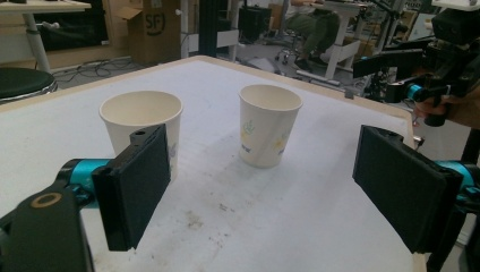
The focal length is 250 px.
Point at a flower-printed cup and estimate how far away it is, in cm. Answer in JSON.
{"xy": [270, 124], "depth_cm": 25.3}
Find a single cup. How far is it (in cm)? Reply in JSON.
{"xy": [140, 110], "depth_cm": 25.0}
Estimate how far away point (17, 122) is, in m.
0.319
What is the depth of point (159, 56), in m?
2.541
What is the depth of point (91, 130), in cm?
32.0
